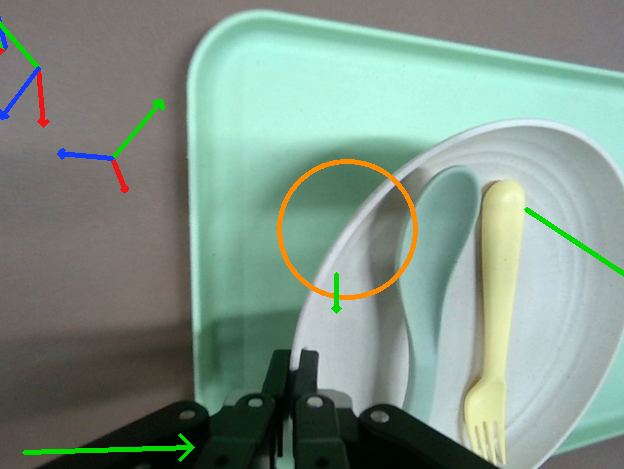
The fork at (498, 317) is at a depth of 7.8 inches.
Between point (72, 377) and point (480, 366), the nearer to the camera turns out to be point (72, 377).
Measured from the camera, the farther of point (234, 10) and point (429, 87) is point (429, 87).
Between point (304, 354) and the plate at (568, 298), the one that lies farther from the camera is the plate at (568, 298).
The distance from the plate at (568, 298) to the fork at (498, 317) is 1.9 inches.
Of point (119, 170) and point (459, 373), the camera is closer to point (119, 170).
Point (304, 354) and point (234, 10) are 5.9 inches apart.
